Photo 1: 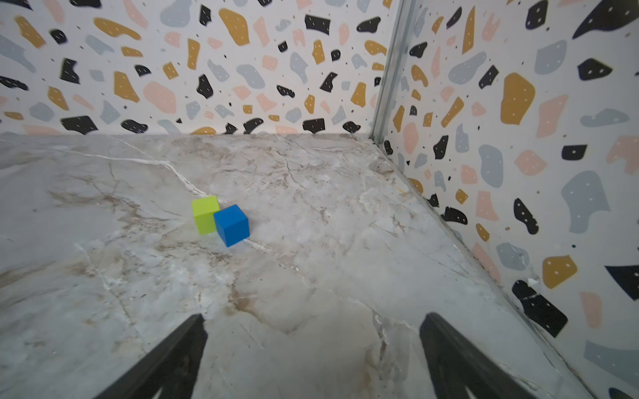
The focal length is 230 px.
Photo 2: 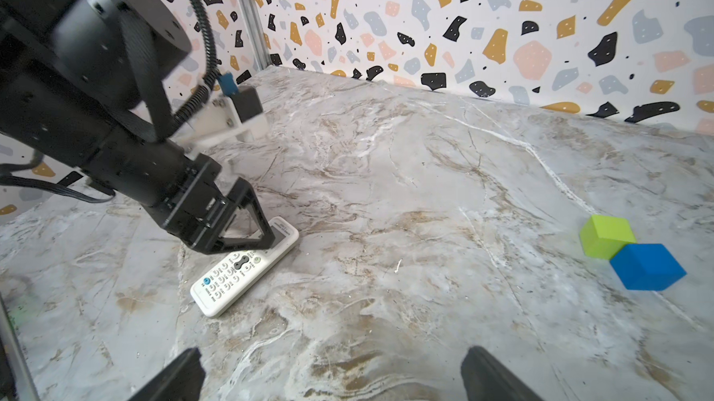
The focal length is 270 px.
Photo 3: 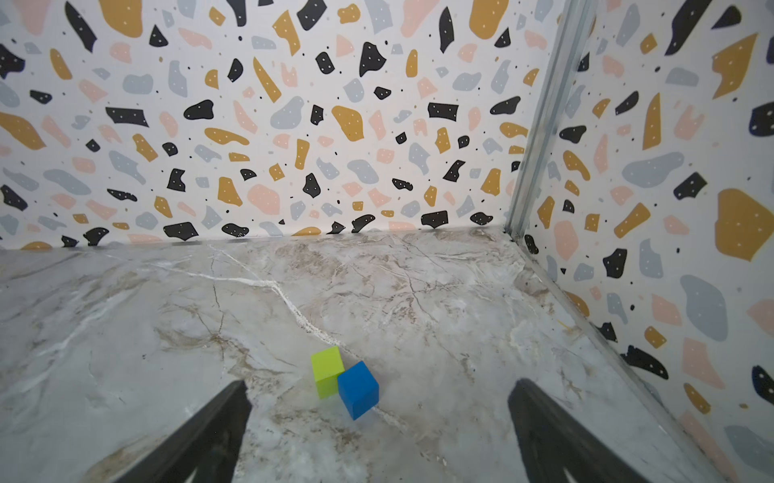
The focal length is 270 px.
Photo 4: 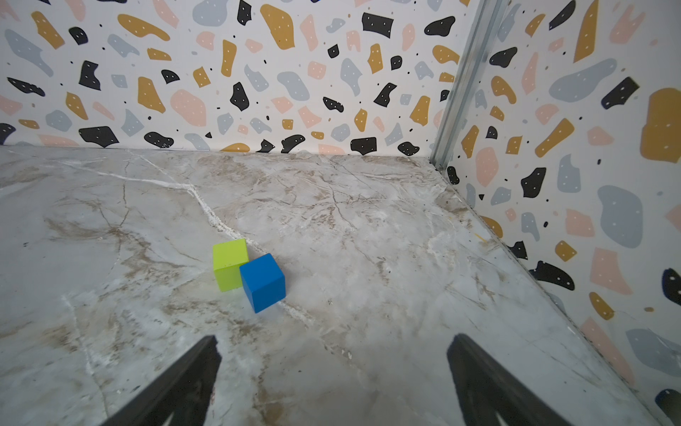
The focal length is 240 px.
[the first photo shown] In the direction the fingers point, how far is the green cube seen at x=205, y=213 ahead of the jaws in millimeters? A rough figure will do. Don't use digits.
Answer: one hundred sixty-six millimetres
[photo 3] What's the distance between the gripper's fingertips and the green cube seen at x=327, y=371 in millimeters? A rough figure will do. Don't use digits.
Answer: one hundred ninety-four millimetres
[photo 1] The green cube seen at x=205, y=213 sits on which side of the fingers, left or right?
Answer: left
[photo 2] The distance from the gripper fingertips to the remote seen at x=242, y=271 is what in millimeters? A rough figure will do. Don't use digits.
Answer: two hundred thirty-nine millimetres
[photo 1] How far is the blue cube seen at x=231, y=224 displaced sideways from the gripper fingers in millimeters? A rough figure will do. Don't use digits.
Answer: left eighty-nine millimetres
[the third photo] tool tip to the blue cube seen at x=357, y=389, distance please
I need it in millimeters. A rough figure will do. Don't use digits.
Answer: one hundred seventy-nine millimetres
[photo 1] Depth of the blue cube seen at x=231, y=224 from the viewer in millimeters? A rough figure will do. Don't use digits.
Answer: two hundred fifty-two millimetres
